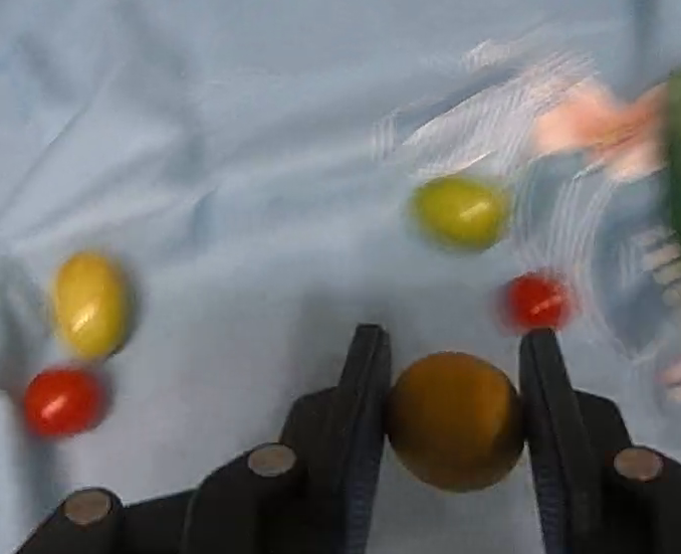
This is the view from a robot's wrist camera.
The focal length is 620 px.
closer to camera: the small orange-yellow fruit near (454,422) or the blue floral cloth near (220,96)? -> Of the small orange-yellow fruit near (454,422) and the blue floral cloth near (220,96), nearest the camera position is the small orange-yellow fruit.
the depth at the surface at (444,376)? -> Looking through the camera, the surface at (444,376) is about 108 mm away.
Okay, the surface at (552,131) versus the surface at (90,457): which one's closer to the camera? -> The nearer to the camera, of the surface at (552,131) and the surface at (90,457), is the surface at (90,457).
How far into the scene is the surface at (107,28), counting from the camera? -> The picture puts the surface at (107,28) at a depth of 381 mm.
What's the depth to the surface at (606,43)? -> The z-distance from the camera to the surface at (606,43) is 371 mm.
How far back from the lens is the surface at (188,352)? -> In this image, the depth of the surface at (188,352) is roughly 259 mm.
